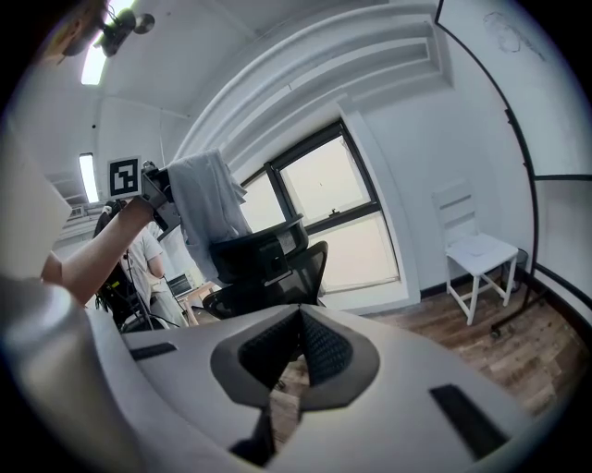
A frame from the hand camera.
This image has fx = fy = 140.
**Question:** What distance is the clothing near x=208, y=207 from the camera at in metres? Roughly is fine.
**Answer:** Approx. 0.24 metres.

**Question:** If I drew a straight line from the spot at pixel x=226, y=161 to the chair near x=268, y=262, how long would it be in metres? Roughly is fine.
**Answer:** Approx. 1.55 metres.

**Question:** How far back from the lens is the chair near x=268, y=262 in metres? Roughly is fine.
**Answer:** Approx. 0.35 metres.

